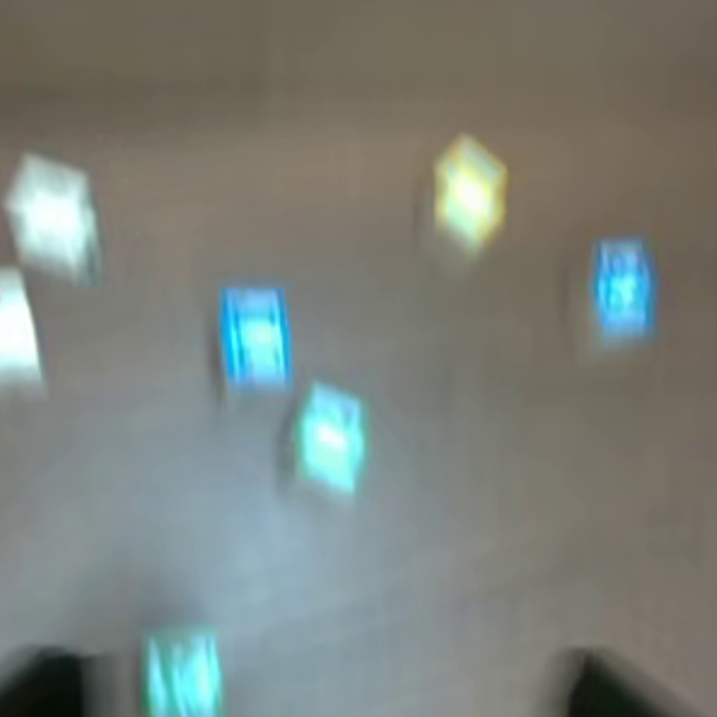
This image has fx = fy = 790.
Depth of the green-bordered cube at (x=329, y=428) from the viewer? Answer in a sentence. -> The depth of the green-bordered cube at (x=329, y=428) is 0.345 metres.
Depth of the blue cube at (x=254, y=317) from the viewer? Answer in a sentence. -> The depth of the blue cube at (x=254, y=317) is 0.350 metres.
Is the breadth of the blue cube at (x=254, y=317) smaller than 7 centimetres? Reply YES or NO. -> YES
